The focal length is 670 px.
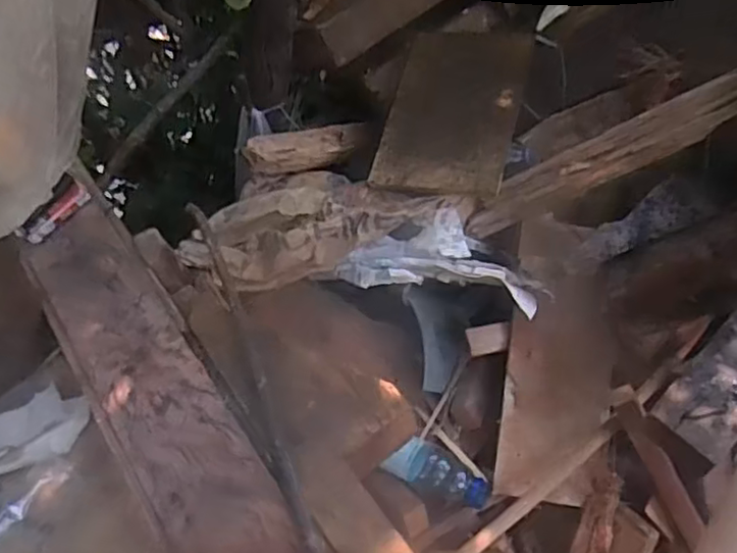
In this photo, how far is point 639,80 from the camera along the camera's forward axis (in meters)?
1.001

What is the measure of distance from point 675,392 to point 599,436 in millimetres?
173

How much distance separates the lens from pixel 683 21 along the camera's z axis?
1.011 m

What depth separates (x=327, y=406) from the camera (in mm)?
600

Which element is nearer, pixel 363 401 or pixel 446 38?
pixel 363 401

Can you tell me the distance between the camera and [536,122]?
1002 mm

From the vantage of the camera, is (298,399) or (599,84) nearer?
(298,399)

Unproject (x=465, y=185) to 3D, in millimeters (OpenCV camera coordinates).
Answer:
(137, -129, 943)

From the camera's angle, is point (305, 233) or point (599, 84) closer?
point (305, 233)

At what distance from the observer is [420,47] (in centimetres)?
108.7

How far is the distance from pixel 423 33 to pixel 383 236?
0.422m

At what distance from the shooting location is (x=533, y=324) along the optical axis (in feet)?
3.072

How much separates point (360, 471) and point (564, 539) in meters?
0.500

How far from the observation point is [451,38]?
1.068 m

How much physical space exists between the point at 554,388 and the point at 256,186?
546 millimetres

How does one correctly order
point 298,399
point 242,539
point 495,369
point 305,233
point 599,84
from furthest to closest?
point 599,84
point 495,369
point 305,233
point 298,399
point 242,539

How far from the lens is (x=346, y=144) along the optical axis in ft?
3.540

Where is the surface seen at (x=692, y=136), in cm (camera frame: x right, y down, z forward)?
(43.3, -18.8, 87.5)

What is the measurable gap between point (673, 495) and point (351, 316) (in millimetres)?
513

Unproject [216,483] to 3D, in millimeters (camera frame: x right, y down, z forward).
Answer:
(-129, 176, 584)

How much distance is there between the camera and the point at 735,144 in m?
0.986

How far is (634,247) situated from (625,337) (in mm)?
127

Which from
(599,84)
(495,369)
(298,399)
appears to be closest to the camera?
(298,399)
